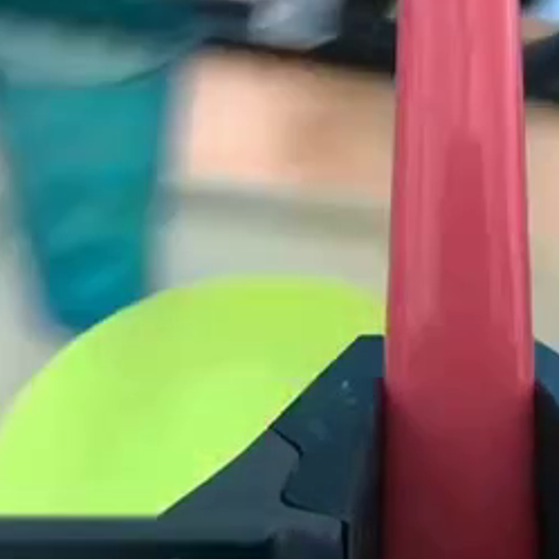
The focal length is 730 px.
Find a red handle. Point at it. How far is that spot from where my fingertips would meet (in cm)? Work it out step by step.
Where the fingertips would meet: pixel (445, 376), depth: about 11.0 cm
Red handle: pixel (459, 533), depth: about 8.0 cm
Ahead = object depth - fingertip depth = 8.0 - 11.0 = -3.0 cm
Right of the fingertips: about -0.1 cm
Down from the fingertips: about 1.2 cm
Straight-line distance = sqrt(ahead^2 + right^2 + down^2) = sqrt((-3.0)^2 + (-0.1)^2 + 1.2^2) = 3.2 cm
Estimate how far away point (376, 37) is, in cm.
59.3
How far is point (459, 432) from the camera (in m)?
0.081
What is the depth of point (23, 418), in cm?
31.0
